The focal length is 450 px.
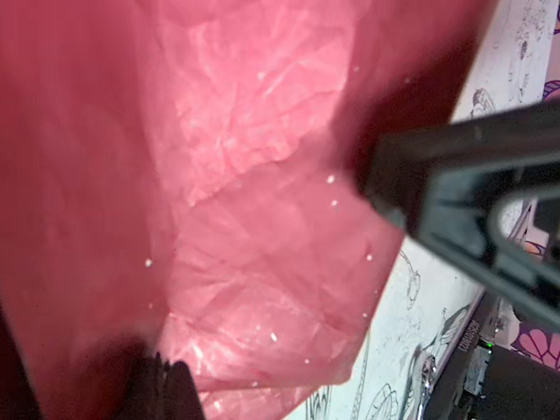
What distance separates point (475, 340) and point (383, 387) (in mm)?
193

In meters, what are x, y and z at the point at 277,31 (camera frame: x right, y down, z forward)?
(-0.001, -0.029, 0.077)

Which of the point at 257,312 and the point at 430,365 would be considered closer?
the point at 257,312

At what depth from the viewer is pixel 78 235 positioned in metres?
0.070

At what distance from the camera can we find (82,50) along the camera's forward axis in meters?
0.054

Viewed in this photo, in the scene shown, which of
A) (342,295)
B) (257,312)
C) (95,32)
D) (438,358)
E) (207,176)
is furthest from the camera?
(438,358)

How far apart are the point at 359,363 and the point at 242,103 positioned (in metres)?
0.170

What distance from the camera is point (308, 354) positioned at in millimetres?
149

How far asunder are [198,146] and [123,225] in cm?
1.9

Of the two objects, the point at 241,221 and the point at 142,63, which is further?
the point at 241,221

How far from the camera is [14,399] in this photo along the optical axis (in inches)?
2.81

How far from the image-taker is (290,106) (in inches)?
3.49

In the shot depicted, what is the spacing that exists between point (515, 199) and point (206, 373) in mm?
73

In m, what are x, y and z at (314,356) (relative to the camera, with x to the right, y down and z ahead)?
(0.008, 0.041, 0.153)

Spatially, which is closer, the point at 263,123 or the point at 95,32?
the point at 95,32

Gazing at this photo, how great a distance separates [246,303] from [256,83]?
2.13 inches

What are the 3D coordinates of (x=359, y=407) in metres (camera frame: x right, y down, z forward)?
(0.032, 0.084, 0.242)

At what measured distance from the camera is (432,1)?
94 millimetres

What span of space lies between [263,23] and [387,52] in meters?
0.031

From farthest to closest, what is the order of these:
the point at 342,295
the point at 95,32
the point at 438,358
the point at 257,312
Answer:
the point at 438,358 → the point at 342,295 → the point at 257,312 → the point at 95,32

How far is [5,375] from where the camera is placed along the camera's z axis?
0.069m

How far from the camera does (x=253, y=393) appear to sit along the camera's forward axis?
0.140 m

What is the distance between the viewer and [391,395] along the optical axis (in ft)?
0.949
